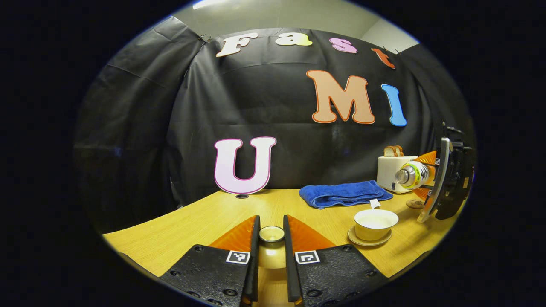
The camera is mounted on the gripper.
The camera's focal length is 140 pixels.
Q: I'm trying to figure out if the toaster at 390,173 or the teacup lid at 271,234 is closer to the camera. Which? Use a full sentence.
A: Depth-wise, of the toaster at 390,173 and the teacup lid at 271,234, the nearer is the teacup lid.
